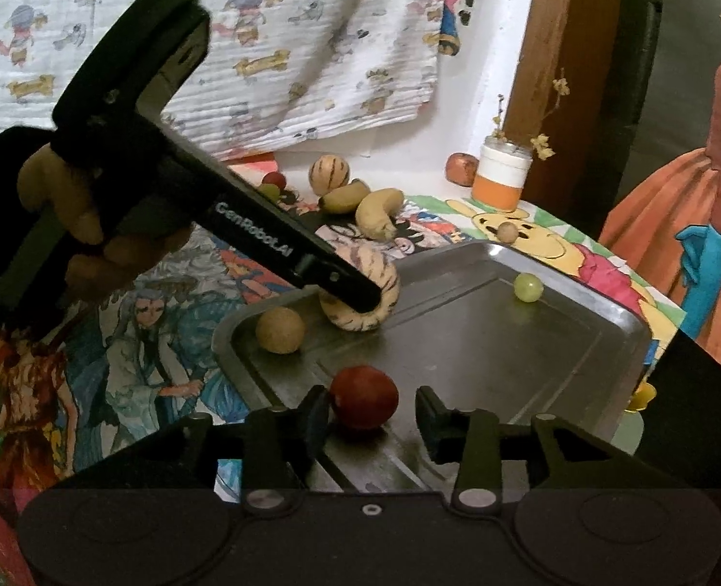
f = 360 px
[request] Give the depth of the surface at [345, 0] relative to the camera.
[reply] 14.8 inches
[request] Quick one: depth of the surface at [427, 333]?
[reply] 9.4 inches
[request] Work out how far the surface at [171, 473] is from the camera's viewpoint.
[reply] 2.2 inches
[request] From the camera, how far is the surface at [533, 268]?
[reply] 13.0 inches
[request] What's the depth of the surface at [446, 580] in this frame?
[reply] 1.4 inches
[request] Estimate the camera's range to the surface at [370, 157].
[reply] 22.7 inches
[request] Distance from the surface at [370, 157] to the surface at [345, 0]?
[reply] 10.6 inches
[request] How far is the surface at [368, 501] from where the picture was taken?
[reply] 2.1 inches
